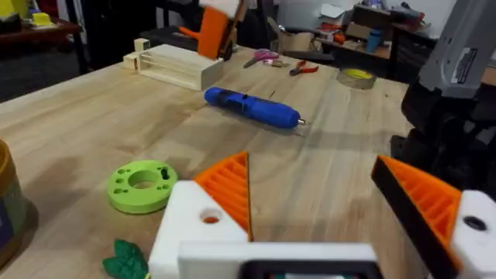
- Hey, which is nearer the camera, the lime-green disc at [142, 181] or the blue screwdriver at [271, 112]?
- the lime-green disc
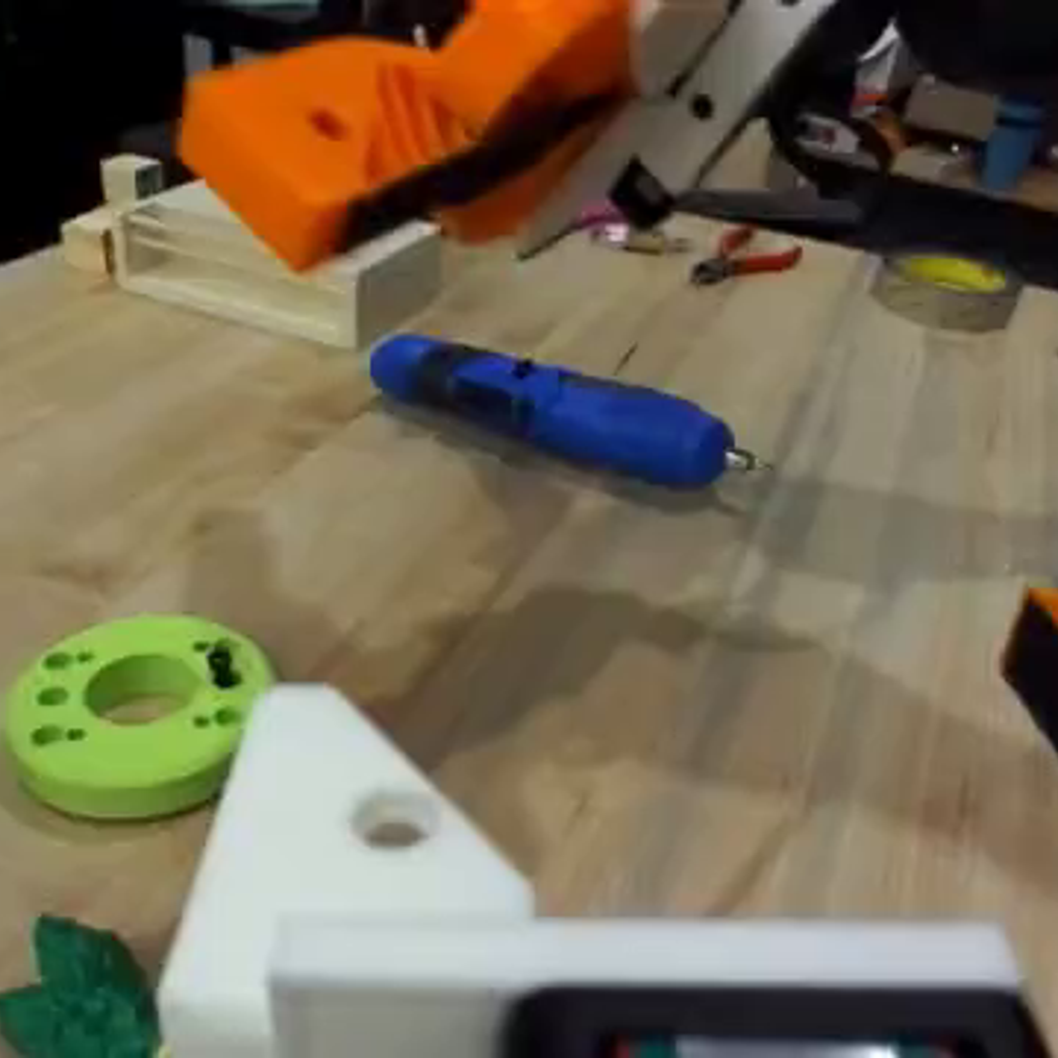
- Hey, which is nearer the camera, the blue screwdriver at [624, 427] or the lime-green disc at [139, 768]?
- the lime-green disc
